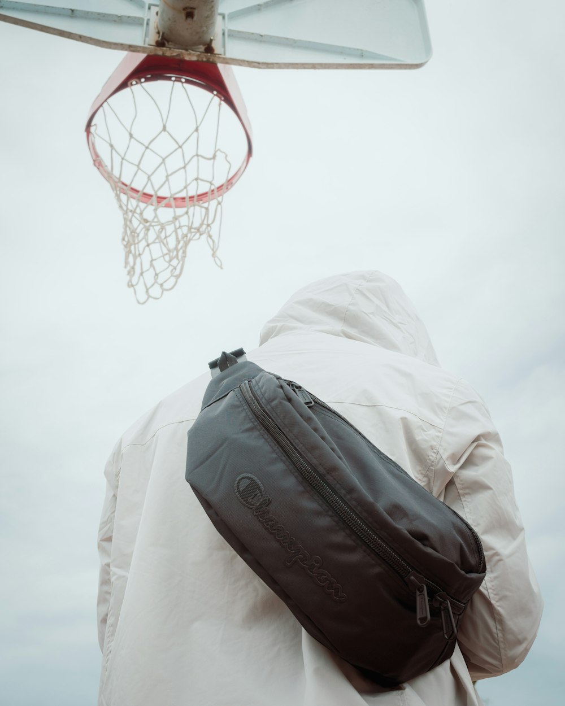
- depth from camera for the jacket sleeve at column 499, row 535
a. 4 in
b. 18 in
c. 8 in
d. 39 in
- d
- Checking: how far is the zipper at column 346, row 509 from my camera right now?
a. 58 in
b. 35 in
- b
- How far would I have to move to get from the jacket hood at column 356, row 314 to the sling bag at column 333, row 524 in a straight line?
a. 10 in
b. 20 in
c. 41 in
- b
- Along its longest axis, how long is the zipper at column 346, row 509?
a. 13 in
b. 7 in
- a
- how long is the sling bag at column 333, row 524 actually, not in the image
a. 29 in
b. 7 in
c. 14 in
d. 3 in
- c
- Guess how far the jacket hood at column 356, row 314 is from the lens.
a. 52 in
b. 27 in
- a
